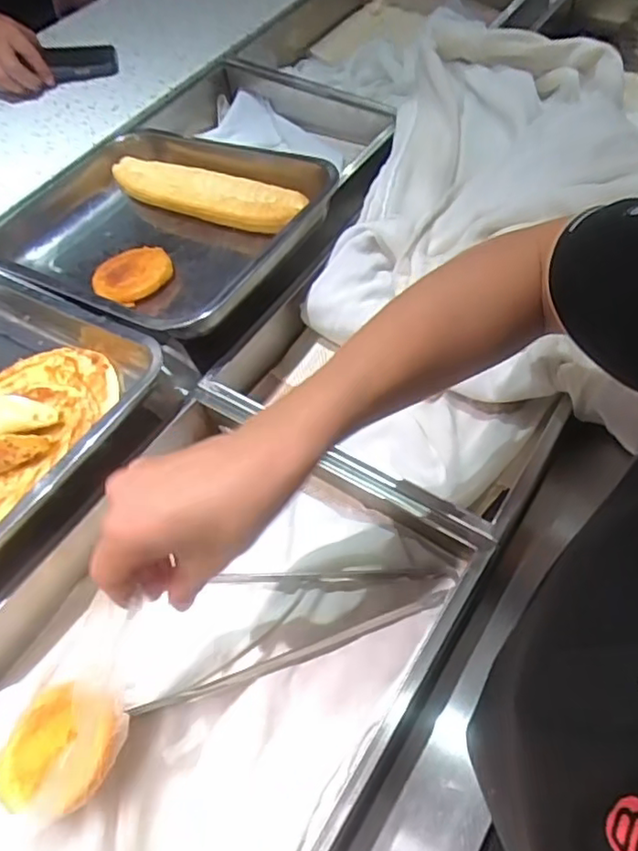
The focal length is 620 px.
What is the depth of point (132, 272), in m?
0.63
